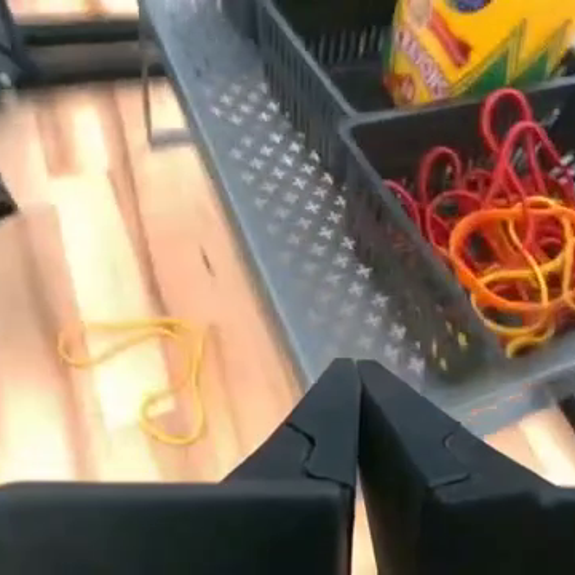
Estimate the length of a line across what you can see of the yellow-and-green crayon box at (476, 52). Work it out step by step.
Physical size ≈ 9.4 cm
Opposite edges: (387, 52), (564, 52)
Size in pixels = 564 − 387 = 177 px
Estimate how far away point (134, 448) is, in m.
0.30
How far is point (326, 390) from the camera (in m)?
0.09
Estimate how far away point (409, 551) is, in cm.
6.8
